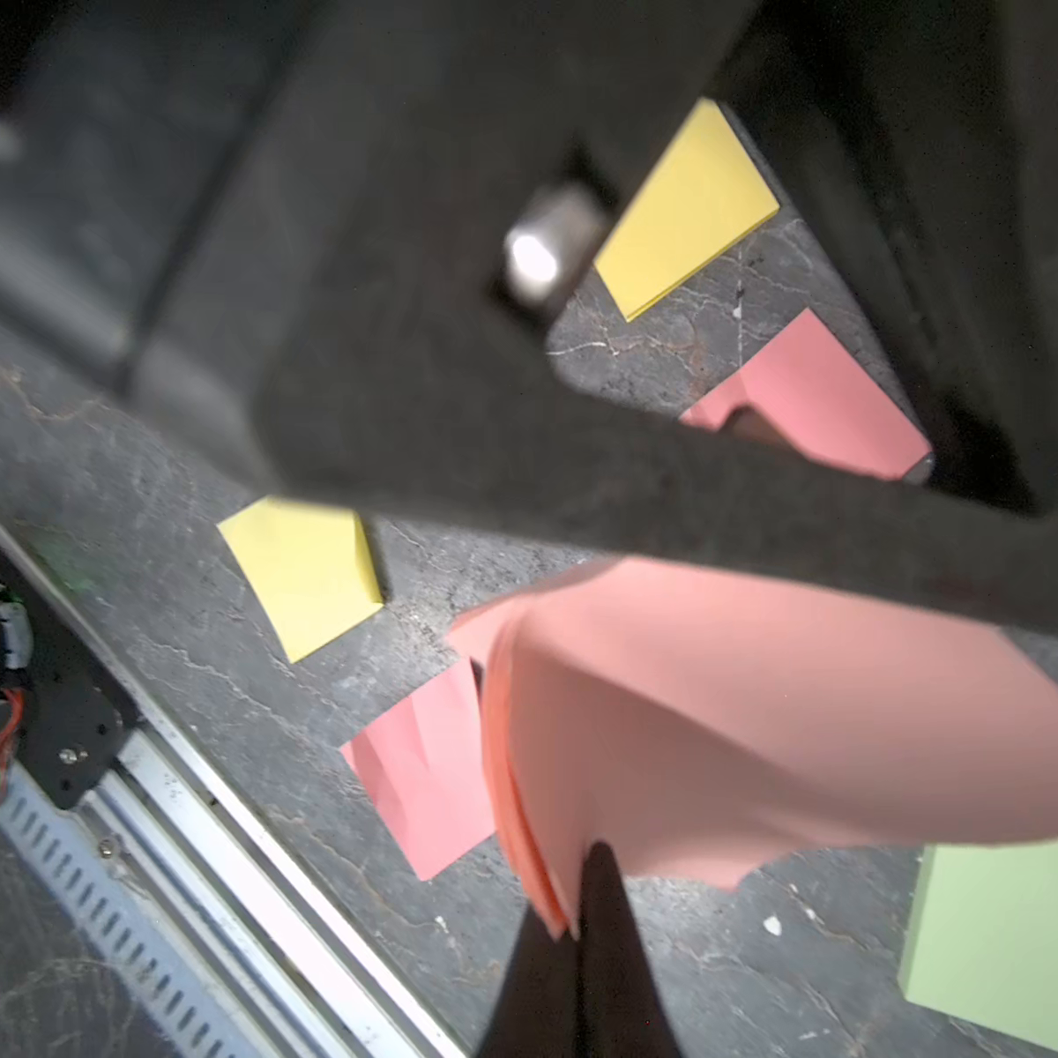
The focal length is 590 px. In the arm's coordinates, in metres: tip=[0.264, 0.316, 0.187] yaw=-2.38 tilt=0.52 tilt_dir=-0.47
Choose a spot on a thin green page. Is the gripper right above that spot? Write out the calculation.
Thin green page: at (1034, 920)
Spot straight below the gripper: (666, 661)
Offset right in the image ≈ 0.146 m
Offset up in the image ≈ -0.088 m
Image right, in the arm's axes = (cos(yaw), sin(yaw)) = (cos(-2.38), sin(-2.38)) = (-0.724, -0.690)
Image up, in the arm's axes = (-sin(yaw), cos(yaw)) = (0.690, -0.724)
Move = offset right * image right + offset up * image up = 0.146 * (-0.724, -0.690) + (-0.088) * (0.690, -0.724) = (-0.166, -0.037) m
Target = tip + move = (0.264, 0.316) + (-0.166, -0.037) = (0.098, 0.279) m
Distance to move = sqrt((-0.166)^2 + (-0.037)^2) = 0.170 m
Lined up (within 0.02 m)? 0.170 >= 0.02, so no
